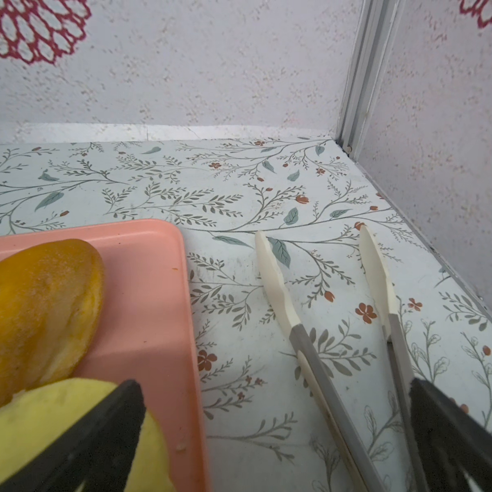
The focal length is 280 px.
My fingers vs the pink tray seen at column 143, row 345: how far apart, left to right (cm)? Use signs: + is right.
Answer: -8.8
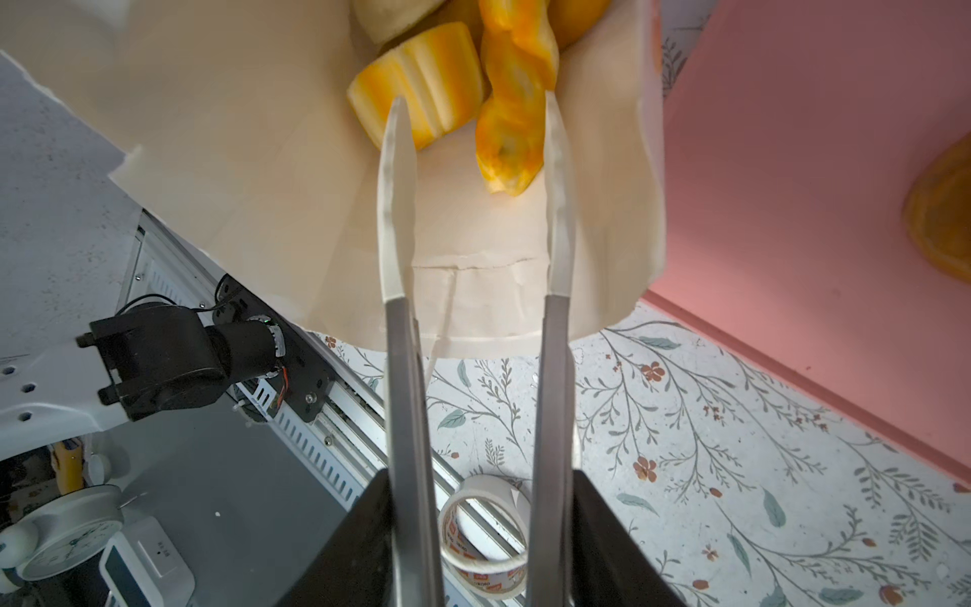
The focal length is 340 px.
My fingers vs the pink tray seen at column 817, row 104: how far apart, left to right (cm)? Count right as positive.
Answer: 21.9
